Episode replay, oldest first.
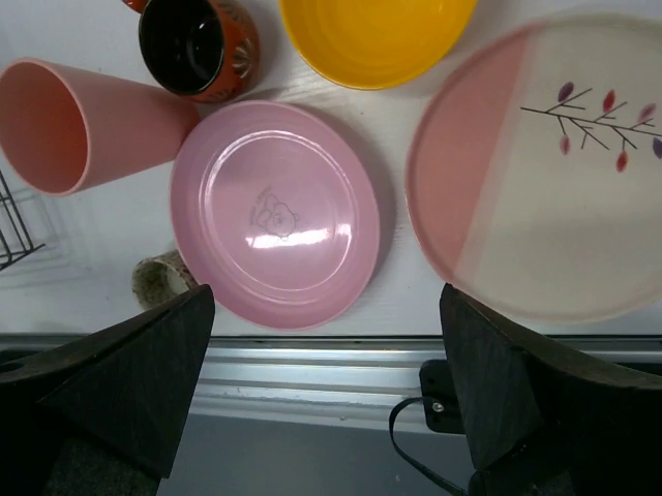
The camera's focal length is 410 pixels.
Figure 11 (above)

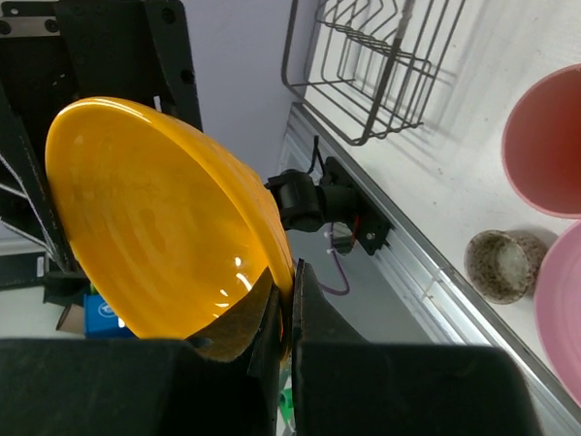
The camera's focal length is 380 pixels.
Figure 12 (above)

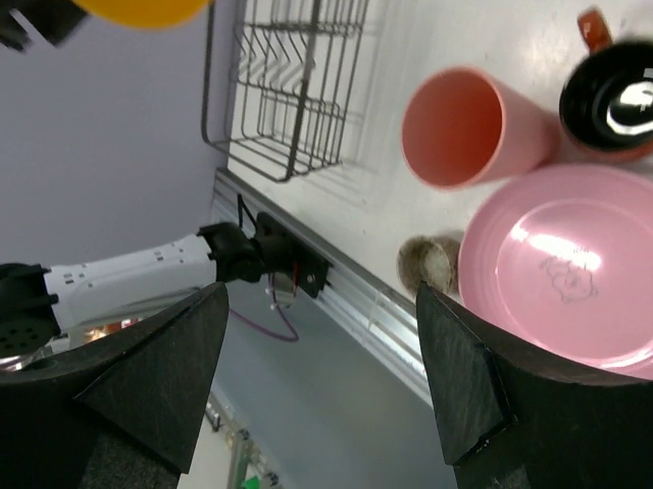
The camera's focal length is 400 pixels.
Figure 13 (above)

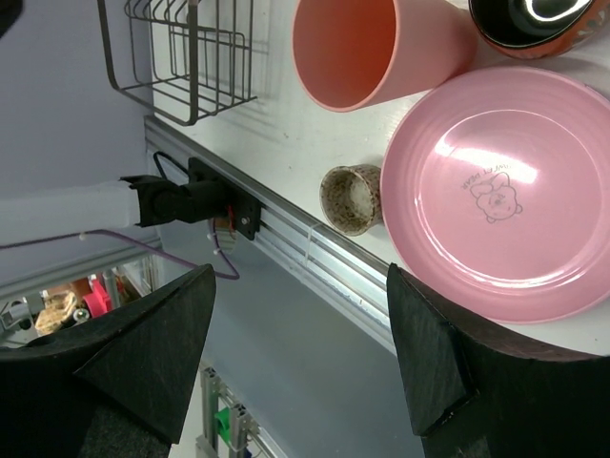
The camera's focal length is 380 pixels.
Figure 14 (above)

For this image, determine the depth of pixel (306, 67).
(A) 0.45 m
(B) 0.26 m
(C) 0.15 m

B

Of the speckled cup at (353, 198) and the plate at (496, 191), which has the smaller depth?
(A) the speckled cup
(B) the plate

B

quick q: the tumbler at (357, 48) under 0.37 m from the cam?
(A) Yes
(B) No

A

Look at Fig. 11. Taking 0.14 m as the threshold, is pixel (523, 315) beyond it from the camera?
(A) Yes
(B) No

A

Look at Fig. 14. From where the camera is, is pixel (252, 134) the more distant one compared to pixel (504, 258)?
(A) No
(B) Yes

B

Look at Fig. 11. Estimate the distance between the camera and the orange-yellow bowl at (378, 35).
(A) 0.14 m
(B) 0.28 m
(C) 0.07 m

B

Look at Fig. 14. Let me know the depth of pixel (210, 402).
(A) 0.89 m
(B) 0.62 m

A

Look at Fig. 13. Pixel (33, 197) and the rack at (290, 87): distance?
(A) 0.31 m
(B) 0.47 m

B

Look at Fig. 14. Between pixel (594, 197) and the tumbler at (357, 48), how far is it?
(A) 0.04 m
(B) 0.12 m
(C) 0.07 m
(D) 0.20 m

D

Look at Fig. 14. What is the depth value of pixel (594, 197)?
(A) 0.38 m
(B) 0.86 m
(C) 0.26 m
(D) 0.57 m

C

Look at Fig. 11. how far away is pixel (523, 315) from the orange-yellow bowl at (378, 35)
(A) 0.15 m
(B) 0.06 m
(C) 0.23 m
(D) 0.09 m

C

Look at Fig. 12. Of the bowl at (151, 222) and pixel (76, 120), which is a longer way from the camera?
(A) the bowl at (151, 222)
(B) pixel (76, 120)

A

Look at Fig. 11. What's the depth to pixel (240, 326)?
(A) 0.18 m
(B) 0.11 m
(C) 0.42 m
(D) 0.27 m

C

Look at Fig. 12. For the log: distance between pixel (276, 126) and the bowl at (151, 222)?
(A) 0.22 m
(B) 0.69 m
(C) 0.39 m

B

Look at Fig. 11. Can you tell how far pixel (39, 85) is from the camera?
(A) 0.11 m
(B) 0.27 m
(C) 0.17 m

B

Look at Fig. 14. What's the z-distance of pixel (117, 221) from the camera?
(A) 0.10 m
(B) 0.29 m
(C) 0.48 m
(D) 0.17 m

C

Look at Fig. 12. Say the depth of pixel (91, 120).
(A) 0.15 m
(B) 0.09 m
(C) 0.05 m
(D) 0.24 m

A

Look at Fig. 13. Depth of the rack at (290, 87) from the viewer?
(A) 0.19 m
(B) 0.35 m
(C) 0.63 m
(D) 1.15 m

C

